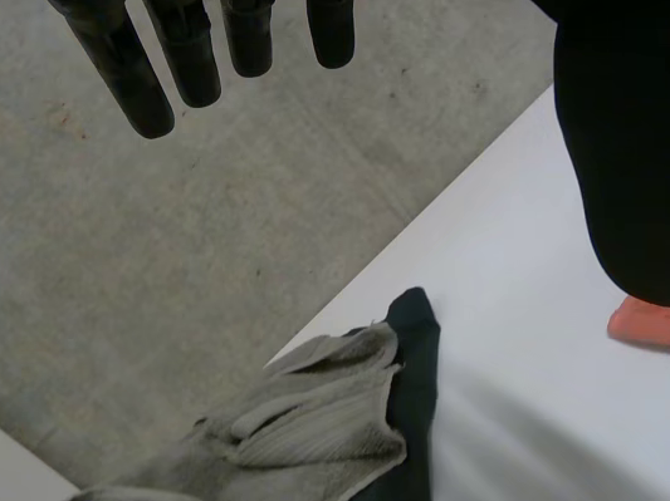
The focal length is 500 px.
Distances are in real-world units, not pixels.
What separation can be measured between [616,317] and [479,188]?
361 mm

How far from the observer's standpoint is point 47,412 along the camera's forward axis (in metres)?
0.635

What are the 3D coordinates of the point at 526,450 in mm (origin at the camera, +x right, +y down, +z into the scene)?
(102, 106, 261)

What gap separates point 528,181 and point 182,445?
0.422 metres

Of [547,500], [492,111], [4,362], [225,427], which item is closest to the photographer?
[547,500]

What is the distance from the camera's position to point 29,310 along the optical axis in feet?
2.025

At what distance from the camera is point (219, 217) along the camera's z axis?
657mm

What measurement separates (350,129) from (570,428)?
0.517m

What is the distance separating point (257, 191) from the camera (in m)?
0.665

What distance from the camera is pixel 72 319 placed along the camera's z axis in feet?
2.065

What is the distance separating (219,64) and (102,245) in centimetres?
27.6

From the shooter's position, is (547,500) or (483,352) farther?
(483,352)

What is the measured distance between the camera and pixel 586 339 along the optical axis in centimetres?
28.9

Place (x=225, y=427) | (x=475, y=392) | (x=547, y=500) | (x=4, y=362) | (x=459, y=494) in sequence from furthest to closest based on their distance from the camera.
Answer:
(x=4, y=362)
(x=225, y=427)
(x=475, y=392)
(x=459, y=494)
(x=547, y=500)

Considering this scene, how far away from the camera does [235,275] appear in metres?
0.670

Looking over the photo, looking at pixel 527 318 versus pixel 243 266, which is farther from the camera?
pixel 243 266

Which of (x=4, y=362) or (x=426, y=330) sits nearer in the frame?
(x=426, y=330)

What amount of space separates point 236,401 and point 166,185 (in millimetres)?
328

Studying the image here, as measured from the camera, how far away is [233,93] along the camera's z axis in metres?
0.645

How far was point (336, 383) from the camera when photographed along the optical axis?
39.0cm

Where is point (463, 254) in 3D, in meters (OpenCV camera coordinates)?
(0.130, 0.004, 0.498)

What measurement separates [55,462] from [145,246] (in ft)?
0.994

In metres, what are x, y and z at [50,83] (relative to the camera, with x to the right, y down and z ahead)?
(-0.344, -0.203, 0.595)
